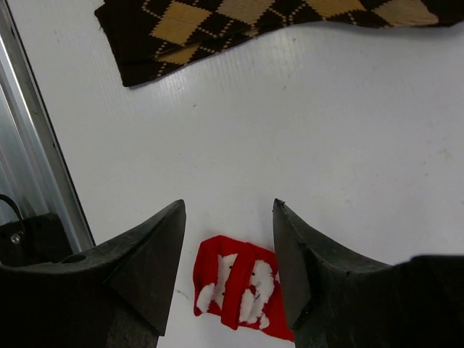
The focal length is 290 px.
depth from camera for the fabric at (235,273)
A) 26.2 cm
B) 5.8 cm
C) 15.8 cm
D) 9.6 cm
A
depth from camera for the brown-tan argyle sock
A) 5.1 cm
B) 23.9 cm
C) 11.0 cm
B
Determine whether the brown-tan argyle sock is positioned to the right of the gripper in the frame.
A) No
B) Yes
A
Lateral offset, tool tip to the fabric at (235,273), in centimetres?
Right 0.3 cm
